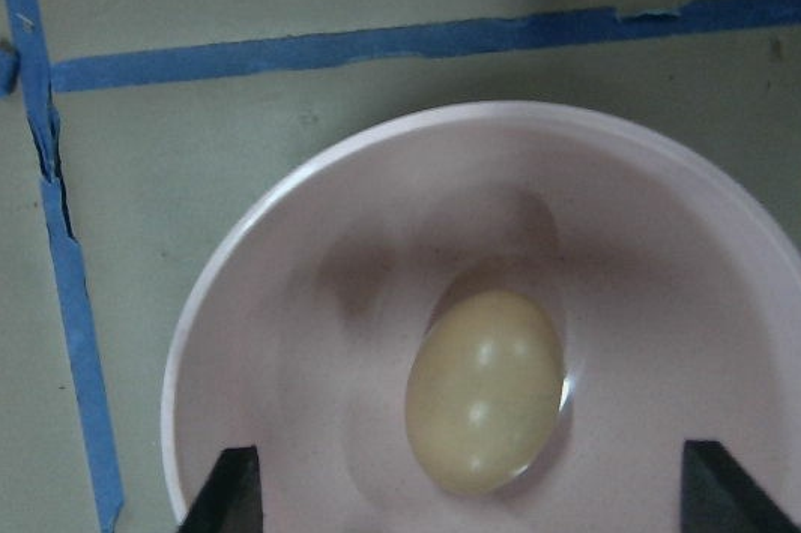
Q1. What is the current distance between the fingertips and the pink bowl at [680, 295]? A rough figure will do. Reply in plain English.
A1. 76 mm in a straight line.

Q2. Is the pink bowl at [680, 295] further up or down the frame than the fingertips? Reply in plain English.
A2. In the frame, the pink bowl at [680, 295] appears further up.

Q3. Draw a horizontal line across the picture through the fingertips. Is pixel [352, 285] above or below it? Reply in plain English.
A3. Pixel [352, 285] appears above the fingertips in the picture.

